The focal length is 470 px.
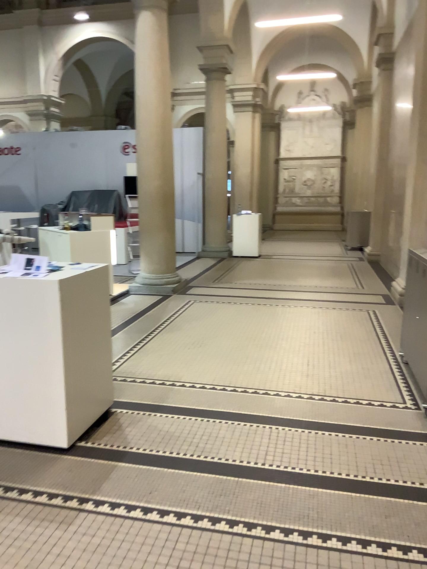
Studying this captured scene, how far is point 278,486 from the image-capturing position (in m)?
2.35

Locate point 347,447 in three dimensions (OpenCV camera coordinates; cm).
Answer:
(77, 97, 272)

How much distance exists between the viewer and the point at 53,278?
2562mm

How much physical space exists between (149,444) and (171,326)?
2.31 meters

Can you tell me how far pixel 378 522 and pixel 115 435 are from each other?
1507 millimetres

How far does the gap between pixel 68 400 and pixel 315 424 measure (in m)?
1.52

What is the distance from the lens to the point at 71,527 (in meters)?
2.06

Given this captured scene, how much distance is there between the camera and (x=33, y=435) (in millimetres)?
2760

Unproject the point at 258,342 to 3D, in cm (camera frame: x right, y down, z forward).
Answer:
(44, 62, 457)

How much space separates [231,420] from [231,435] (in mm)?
206

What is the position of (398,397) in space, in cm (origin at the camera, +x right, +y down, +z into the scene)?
(131, 85, 335)

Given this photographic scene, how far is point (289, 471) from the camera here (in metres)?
2.47

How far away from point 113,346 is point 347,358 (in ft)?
6.91

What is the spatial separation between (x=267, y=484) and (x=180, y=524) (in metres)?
0.51

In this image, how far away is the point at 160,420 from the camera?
9.95 feet

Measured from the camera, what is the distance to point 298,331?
4887 mm

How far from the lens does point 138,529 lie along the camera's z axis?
6.73 ft

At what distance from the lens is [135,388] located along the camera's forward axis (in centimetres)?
351
